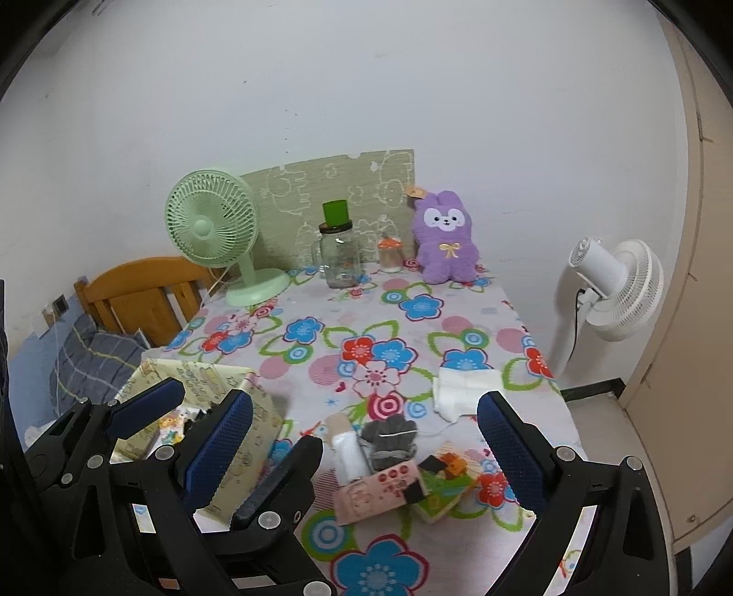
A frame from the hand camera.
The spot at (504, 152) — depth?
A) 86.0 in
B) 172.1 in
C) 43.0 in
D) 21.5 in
D
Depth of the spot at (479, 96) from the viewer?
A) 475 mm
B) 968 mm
A
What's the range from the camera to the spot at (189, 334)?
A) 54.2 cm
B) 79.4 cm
A
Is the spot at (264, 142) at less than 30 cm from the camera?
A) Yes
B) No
B
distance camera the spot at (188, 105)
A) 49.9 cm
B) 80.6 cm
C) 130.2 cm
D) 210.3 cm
A
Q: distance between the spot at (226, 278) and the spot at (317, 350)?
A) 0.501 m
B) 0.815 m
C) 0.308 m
A
